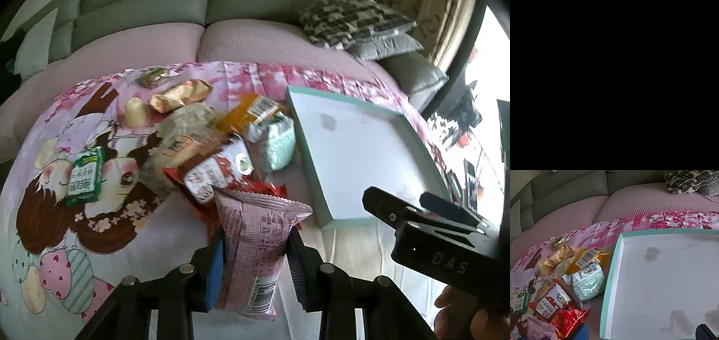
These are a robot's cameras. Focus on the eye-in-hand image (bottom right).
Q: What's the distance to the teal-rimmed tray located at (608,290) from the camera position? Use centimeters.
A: about 19.6 cm
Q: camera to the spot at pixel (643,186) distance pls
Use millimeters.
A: about 745 mm
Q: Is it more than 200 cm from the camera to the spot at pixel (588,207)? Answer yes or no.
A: no
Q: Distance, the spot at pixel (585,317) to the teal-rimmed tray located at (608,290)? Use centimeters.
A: about 5.6 cm
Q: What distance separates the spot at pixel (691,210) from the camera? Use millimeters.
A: about 392 mm
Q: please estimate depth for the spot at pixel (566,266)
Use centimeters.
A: about 29.3 cm
